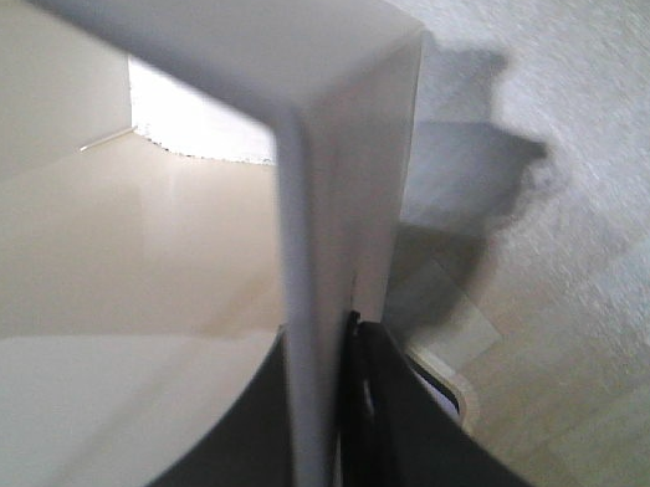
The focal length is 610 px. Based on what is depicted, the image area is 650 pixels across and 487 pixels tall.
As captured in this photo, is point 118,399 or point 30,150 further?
point 30,150

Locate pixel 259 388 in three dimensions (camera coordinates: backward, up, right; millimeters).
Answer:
(-91, -21, -10)

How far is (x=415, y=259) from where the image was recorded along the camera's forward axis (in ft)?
2.396

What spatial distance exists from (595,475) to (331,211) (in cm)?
78.9

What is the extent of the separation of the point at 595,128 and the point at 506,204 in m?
0.121

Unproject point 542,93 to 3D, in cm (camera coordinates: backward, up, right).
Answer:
(-65.6, 16.1, 23.4)

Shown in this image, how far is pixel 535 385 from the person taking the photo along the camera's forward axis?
739 mm

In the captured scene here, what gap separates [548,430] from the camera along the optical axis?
75.1 centimetres

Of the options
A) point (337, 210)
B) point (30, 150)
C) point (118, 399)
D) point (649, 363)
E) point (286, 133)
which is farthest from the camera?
point (649, 363)

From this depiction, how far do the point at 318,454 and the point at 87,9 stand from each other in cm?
6.7

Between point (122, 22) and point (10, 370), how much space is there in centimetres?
23.3

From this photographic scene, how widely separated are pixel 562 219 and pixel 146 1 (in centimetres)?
66.9

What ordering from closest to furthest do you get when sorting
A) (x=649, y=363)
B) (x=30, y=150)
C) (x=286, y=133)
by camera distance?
1. (x=286, y=133)
2. (x=30, y=150)
3. (x=649, y=363)

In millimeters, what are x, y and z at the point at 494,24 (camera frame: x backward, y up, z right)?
(-651, 235, 181)

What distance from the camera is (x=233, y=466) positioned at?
0.071 metres

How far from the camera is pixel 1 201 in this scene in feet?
1.283

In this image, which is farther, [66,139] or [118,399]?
[66,139]

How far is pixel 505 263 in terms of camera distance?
708 millimetres

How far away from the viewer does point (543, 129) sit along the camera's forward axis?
26.07 inches

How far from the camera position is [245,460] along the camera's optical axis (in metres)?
0.073

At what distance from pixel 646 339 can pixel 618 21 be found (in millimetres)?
344

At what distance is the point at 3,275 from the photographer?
33.4 centimetres
